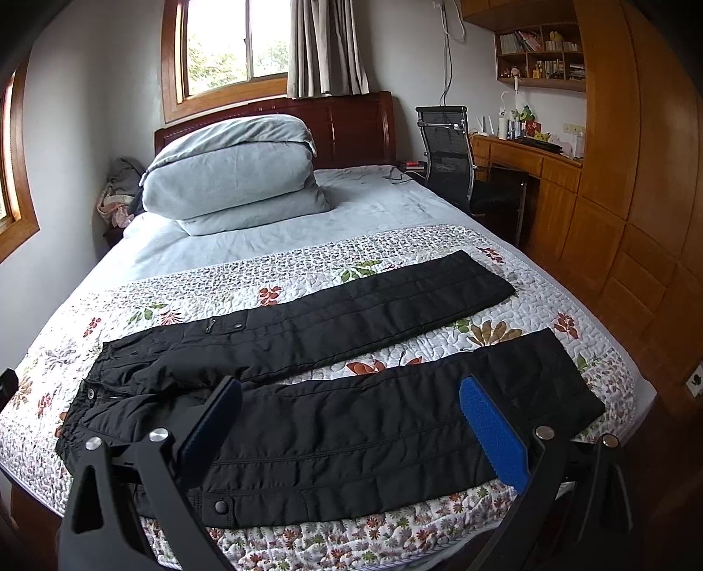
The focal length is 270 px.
[INFO] depth at the surface at (x=172, y=214): 36 inches.
[INFO] the surface at (x=517, y=105) range from camera: 74 inches.
[INFO] camera range to the wooden desk at (x=528, y=162): 60 inches.
[INFO] lens-to-office chair at (x=448, y=158) distance: 56 inches.
